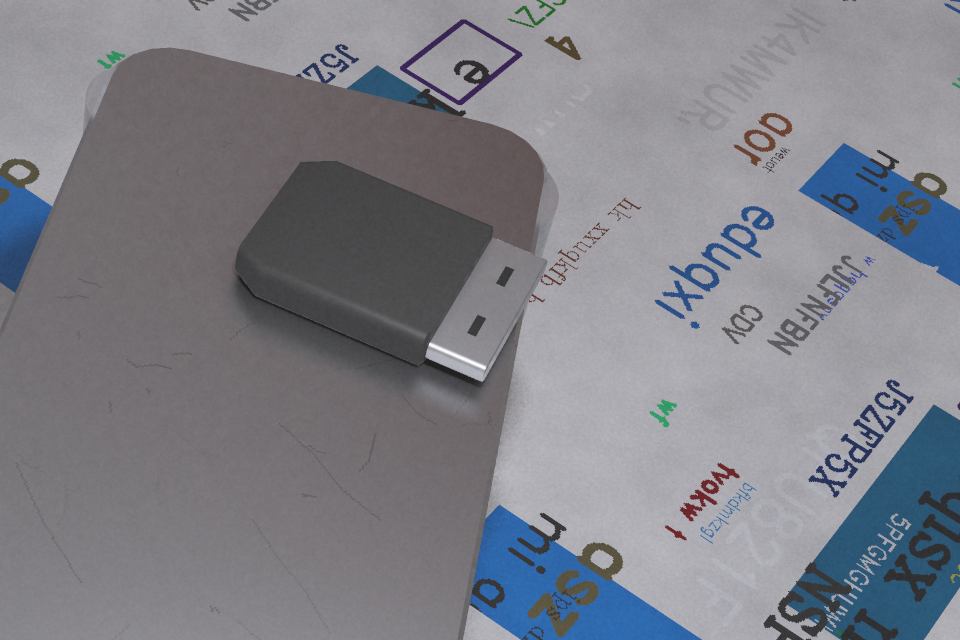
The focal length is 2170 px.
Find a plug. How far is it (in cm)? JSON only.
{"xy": [388, 268], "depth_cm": 41.0}
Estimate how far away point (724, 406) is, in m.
0.65
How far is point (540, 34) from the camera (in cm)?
75.0
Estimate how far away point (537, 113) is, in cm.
72.1
